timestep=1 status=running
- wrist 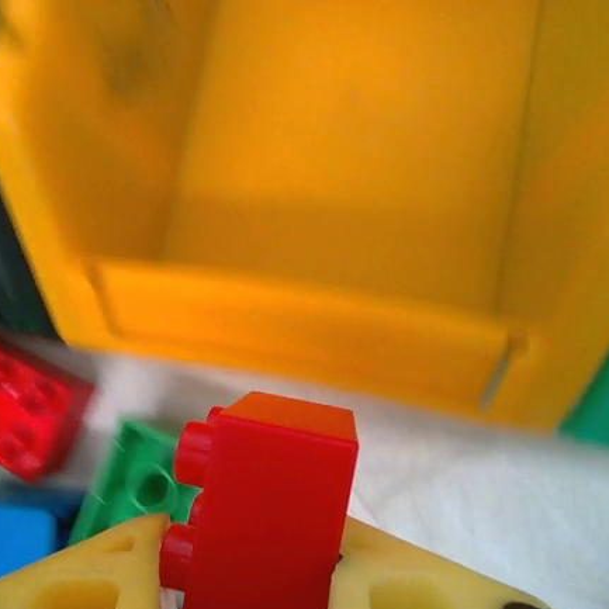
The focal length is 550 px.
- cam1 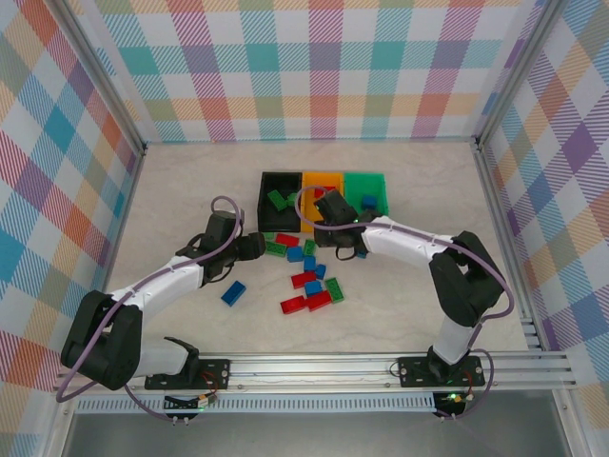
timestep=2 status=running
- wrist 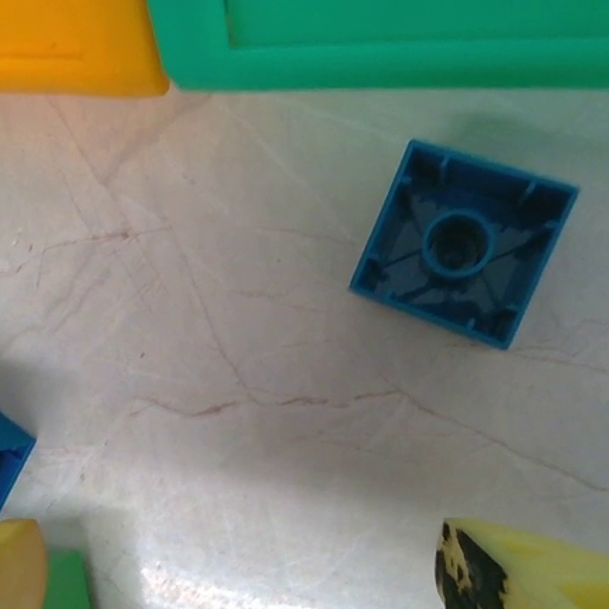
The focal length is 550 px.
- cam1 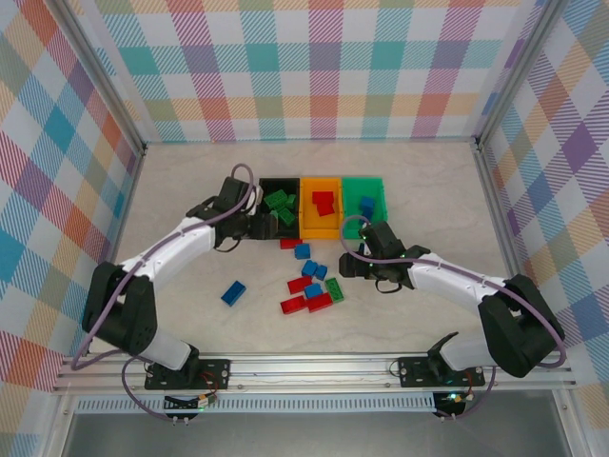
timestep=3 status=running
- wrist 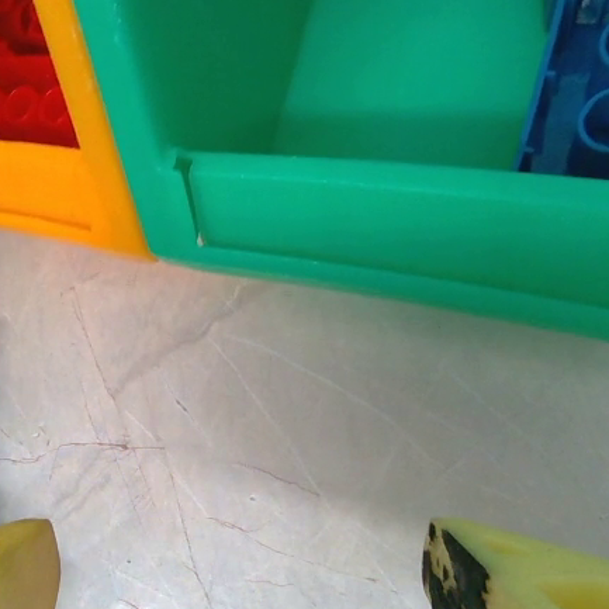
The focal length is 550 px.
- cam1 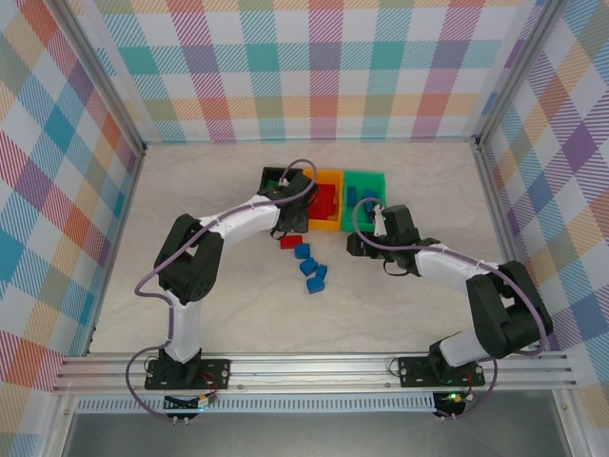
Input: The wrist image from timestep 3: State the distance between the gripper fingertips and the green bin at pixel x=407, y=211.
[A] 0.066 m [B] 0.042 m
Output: [A]
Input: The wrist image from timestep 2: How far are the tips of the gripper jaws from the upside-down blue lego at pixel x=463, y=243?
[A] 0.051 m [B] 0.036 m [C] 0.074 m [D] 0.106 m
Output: [C]
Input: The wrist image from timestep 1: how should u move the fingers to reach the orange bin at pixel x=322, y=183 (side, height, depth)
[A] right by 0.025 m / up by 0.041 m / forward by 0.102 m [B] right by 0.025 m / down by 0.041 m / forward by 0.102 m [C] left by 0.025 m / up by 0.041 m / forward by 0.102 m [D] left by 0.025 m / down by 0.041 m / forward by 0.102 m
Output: [A]
